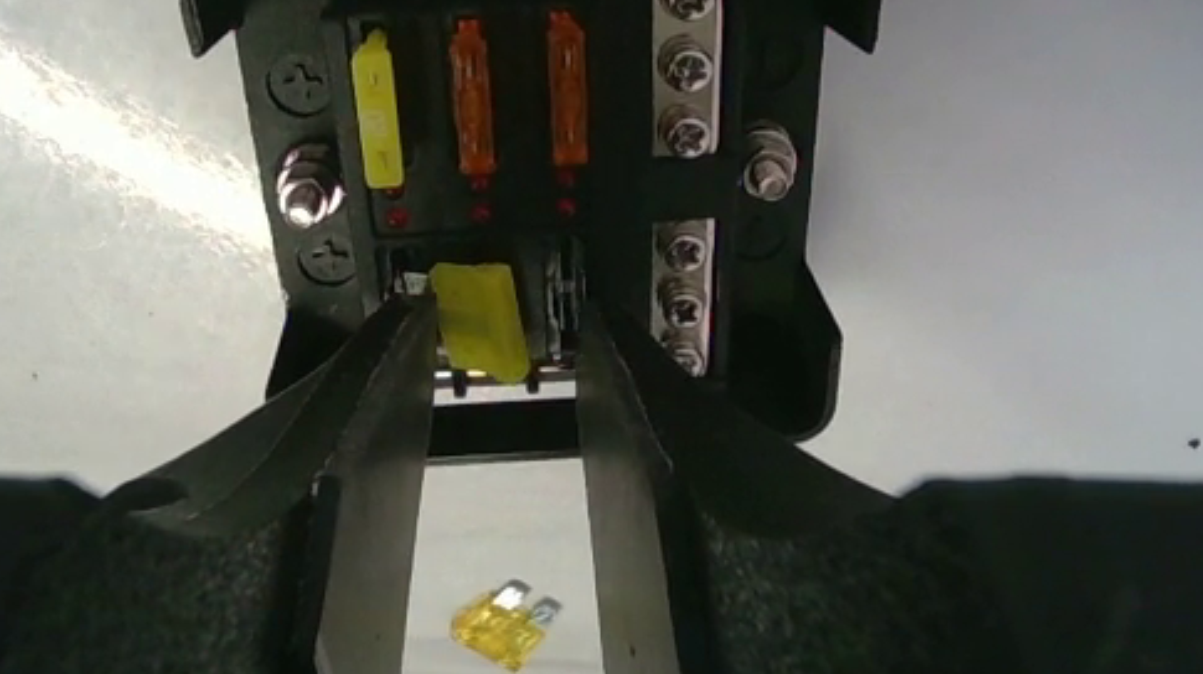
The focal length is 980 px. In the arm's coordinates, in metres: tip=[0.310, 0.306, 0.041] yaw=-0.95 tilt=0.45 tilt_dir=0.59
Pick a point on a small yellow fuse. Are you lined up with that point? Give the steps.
Small yellow fuse: at (497, 625)
Going straight down, the gripper lands at: (485, 317)
Error right in the picture ≈ 0.000 m
Error up in the picture ≈ -0.098 m
Picture right, in the arm's axes = (cos(yaw), sin(yaw)) = (cos(-0.95), sin(-0.95)) = (0.582, -0.813)
Picture up, in the arm's axes = (-sin(yaw), cos(yaw)) = (0.813, 0.582)
Move = error right × picture right + error up × picture up = 0.000 × (0.582, -0.813) + (-0.098) × (0.813, 0.582) = (-0.080, -0.057) m
New position = tip + move = (0.310, 0.306) + (-0.080, -0.057) = (0.230, 0.249) m
Distance to move = √((-0.080)² + (-0.057)²) = 0.098 m
Lined up (within 0.02 m)? 0.098 ≥ 0.02, so no
